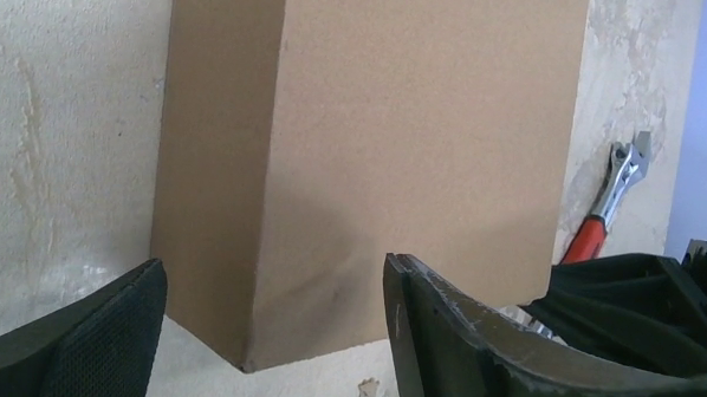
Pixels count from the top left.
Prompt: whats the distance to the cardboard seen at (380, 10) from the gripper fingers
(A) 47 mm
(B) 82 mm
Response: B

